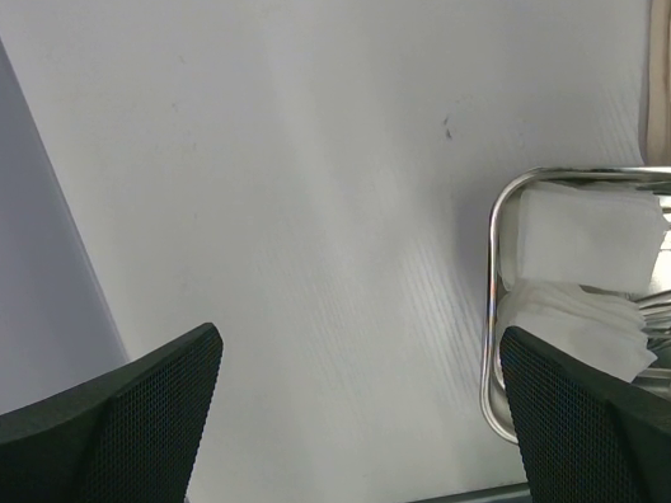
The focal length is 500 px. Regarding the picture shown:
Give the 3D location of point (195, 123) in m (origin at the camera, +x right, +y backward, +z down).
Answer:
(-0.096, -0.350, -0.088)

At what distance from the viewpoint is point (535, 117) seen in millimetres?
286

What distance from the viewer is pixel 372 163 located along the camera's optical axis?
12.52 inches

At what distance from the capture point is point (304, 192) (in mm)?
334

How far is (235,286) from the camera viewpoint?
0.361 m

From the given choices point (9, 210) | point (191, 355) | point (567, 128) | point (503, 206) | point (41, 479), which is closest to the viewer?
point (41, 479)

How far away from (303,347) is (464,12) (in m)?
0.239

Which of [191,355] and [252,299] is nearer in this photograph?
[191,355]

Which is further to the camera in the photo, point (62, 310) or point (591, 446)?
point (62, 310)

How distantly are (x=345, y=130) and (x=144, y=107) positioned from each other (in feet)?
0.487

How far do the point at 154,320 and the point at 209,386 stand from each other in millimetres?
267

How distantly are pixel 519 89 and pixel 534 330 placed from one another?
14.0cm

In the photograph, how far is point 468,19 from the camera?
11.34 inches

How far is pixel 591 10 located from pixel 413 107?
11.0cm

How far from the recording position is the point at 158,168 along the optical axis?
0.364 metres

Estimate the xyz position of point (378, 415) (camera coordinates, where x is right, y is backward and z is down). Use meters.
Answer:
(0.030, -0.345, 0.116)

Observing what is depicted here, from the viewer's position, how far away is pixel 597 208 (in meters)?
0.240

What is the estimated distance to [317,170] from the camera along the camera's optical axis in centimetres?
32.9

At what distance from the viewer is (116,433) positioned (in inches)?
3.49

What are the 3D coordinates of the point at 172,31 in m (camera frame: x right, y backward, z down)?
(-0.110, -0.343, -0.148)

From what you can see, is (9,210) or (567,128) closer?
(567,128)

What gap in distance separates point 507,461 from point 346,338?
5.41 inches

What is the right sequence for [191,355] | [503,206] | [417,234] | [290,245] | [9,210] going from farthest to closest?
1. [9,210]
2. [290,245]
3. [417,234]
4. [503,206]
5. [191,355]
